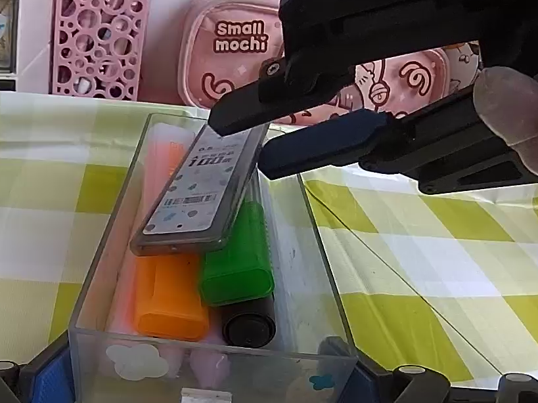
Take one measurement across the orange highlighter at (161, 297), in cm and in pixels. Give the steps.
Physical size ≈ 2.1 cm
Opposite edges: (134, 297), (200, 297)
Size in the image = 200 − 134 = 66 px
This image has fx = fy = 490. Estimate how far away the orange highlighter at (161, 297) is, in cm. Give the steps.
Distance = focal length × physical size / size in the image = 490 × 2.1 / 66 = 15.6 cm
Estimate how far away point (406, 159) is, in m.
0.17
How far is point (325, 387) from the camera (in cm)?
11.6
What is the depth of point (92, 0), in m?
0.33
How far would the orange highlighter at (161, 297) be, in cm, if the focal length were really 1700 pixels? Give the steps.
Distance = focal length × physical size / size in the image = 1700 × 2.1 / 66 = 54.1 cm
